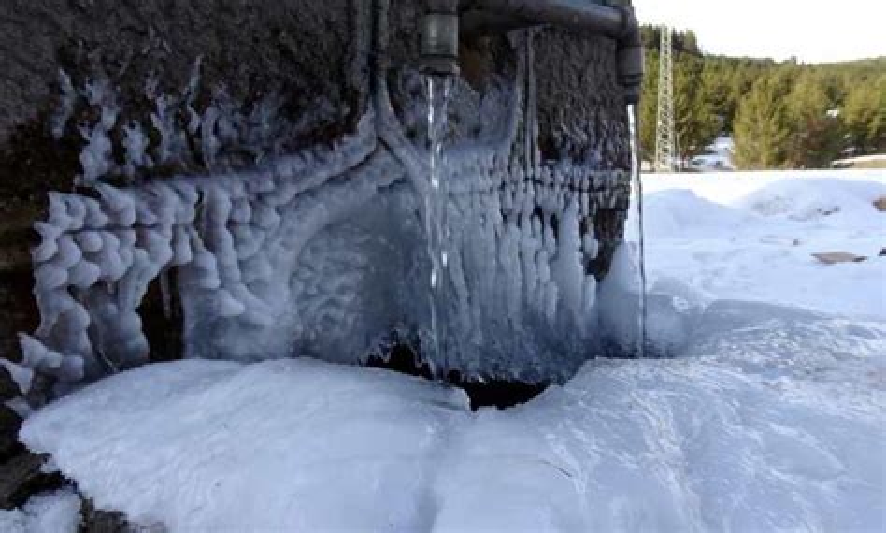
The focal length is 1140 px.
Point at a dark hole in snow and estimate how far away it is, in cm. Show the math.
Pixel: (457, 380)
Endpoints: (372, 356), (531, 399)
Apparent size = √((531 − 372)² + (399 − 356)²) = 165 px
Real size ≈ 27.4 cm
Depth = focal length × real size / apparent size = 1140 × 27.4 / 165 = 189.3 cm
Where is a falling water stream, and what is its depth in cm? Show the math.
Pixel: (436, 214)
Endpoints: (432, 75), (443, 371)
Apparent size = √((443 − 432)² + (371 − 75)²) = 296 px
Real size ≈ 43.8 cm
Depth = focal length × real size / apparent size = 1140 × 43.8 / 296 = 168.7 cm
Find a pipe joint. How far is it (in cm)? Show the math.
Pixel: (440, 43)
Endpoints: (438, 73), (440, 12)
Apparent size = √((440 − 438)² + (73 − 12)²) = 61 px
Real size ≈ 8.3 cm
Depth = focal length × real size / apparent size = 1140 × 8.3 / 61 = 155.1 cm
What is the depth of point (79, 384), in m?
1.31
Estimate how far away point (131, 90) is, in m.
1.36
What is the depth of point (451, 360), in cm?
181.9
